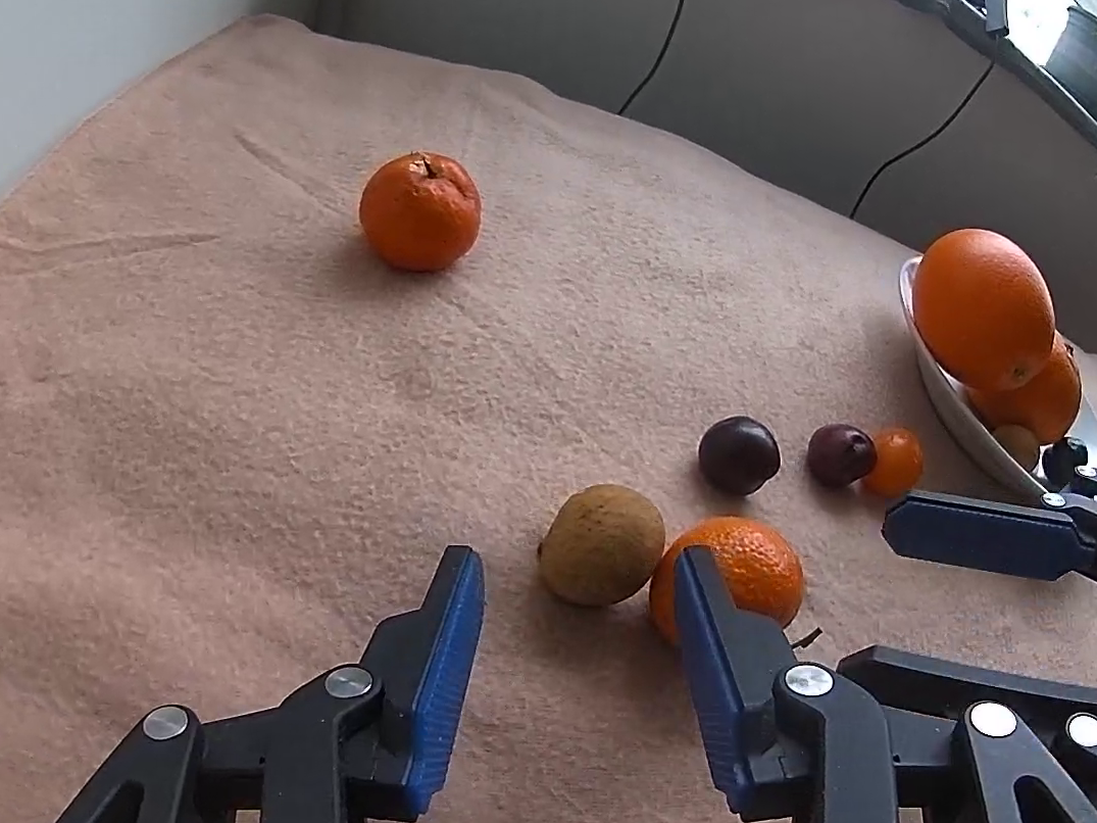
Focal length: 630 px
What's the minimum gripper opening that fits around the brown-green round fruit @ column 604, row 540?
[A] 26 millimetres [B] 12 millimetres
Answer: [A] 26 millimetres
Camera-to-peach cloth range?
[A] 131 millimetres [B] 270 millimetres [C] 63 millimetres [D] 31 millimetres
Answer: [A] 131 millimetres
